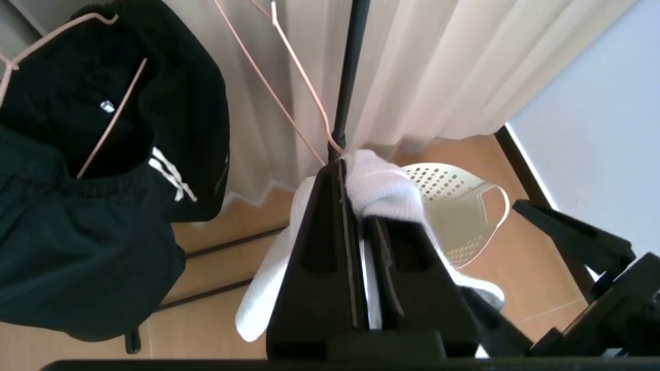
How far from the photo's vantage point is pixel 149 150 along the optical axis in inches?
18.06

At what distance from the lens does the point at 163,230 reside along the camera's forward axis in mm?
616

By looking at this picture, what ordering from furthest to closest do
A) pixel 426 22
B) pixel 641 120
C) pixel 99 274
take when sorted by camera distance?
1. pixel 641 120
2. pixel 426 22
3. pixel 99 274

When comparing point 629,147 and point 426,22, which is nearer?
point 426,22

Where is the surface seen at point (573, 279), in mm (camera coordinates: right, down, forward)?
(1040, 400, 1412)

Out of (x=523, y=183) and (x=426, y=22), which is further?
(x=523, y=183)

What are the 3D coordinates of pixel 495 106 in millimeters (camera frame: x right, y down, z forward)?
(684, -317, 1367)

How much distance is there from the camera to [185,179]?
604 millimetres

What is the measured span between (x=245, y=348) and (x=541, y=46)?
1.414m

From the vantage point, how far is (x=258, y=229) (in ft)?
4.631

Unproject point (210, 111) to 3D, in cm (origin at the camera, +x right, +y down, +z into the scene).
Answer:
(-21.4, -13.6, 62.8)

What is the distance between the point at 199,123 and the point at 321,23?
14.00 inches

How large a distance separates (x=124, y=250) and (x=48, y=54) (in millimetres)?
271

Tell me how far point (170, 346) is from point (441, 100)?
1319 millimetres

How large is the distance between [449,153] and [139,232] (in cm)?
143.9

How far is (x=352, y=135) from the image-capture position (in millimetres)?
1175

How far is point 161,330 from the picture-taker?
1.250 metres

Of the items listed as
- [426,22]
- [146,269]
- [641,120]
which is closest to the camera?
[146,269]

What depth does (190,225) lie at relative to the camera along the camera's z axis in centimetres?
138.9

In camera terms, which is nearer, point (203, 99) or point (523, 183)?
point (203, 99)

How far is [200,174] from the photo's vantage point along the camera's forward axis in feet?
2.145

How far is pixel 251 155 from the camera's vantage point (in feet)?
3.816

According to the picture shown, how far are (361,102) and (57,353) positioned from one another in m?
1.367
